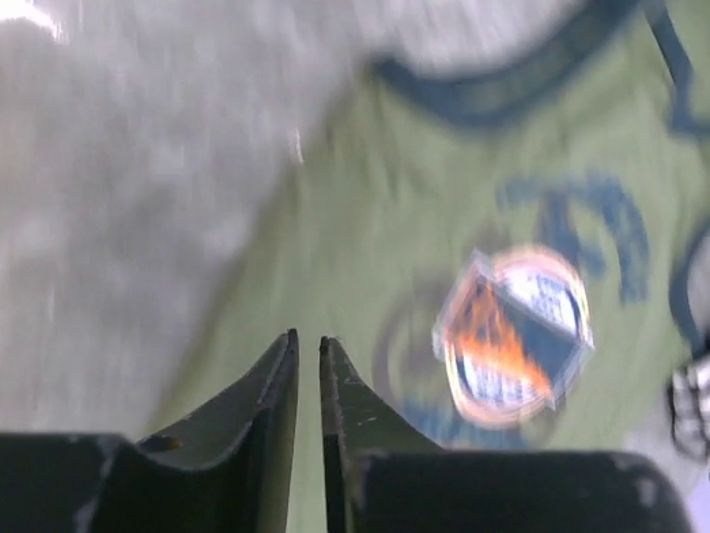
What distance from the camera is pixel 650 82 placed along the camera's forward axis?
38.3cm

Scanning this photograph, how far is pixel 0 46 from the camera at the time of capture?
7.27 inches

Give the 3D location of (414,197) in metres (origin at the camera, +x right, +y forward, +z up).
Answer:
(0.033, 0.307, 0.039)

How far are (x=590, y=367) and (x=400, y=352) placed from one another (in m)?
0.23

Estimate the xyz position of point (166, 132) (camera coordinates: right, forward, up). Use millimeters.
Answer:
(-80, 224, 57)

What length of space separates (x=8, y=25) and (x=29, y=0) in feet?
0.04

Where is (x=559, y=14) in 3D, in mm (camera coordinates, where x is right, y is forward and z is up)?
(119, 318, 147)

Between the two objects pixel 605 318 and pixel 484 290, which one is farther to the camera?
pixel 605 318

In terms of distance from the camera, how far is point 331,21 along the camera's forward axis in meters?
0.25

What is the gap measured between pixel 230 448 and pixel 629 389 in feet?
1.81

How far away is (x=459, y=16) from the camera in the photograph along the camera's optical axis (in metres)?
0.28

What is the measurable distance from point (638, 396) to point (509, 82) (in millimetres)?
391

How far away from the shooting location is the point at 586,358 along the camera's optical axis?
46.8 centimetres

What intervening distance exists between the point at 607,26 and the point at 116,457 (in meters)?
0.37

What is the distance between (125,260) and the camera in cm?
23.2

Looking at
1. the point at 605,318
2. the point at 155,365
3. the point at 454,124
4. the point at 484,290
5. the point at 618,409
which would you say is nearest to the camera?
the point at 155,365

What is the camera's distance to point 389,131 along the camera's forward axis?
283 mm

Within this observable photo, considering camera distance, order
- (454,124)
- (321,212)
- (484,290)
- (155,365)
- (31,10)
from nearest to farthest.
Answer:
(31,10)
(155,365)
(321,212)
(454,124)
(484,290)

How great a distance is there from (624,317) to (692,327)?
0.13 m

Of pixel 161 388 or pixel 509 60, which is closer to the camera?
pixel 161 388

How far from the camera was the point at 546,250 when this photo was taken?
38.6 cm

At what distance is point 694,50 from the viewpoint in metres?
0.40

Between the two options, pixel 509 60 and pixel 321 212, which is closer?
pixel 321 212
